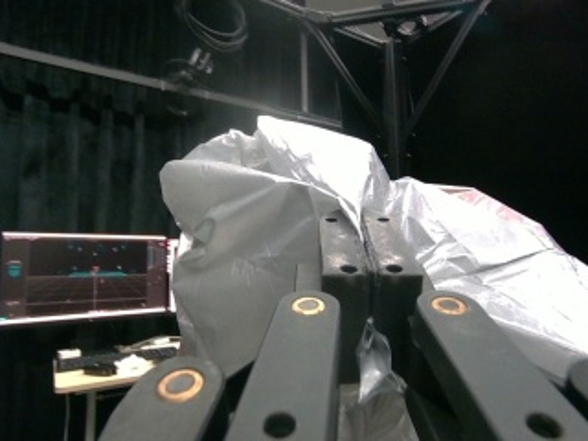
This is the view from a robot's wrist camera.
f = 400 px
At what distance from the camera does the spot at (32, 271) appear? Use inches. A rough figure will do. Around 62in
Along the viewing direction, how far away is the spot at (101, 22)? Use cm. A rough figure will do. Around 204cm
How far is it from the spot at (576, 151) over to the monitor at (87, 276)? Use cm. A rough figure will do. Around 179cm
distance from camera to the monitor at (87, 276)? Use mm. Around 1664mm
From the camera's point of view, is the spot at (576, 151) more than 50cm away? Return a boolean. True
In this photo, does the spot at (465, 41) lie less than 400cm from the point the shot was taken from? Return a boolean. True
